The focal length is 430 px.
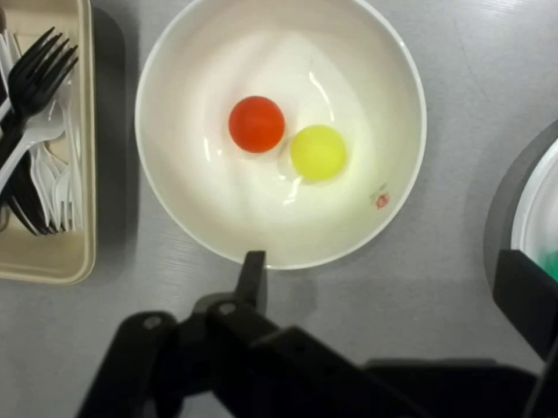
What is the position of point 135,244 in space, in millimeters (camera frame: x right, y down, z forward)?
(-120, 30, 365)

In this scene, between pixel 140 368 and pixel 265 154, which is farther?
pixel 265 154

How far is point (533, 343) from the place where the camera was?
0.430 feet

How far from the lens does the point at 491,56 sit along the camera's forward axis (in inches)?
11.88

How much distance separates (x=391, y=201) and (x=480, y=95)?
0.393ft

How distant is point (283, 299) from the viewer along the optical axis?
363mm

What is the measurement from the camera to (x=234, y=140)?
309 mm

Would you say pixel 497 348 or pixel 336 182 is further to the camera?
pixel 497 348

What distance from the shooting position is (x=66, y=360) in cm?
39.9

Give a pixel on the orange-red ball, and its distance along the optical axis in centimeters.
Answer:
(256,124), 29.1 centimeters

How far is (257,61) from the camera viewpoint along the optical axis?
308 mm

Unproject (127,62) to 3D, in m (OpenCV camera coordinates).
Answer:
(-0.115, -0.112, 0.332)

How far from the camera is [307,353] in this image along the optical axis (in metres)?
0.09

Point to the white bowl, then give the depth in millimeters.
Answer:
(185, 146), 309 millimeters

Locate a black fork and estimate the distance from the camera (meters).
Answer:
(28, 96), 0.311 meters

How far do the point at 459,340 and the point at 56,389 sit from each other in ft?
1.21

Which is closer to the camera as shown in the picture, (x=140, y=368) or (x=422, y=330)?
(x=140, y=368)

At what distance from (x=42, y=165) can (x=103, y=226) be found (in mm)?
66

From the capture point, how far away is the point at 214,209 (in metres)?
0.31

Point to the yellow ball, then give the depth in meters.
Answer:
(318, 152), 0.292 meters

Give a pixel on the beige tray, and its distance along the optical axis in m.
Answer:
[11, 269], 0.331 m

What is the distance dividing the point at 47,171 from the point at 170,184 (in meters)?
0.12
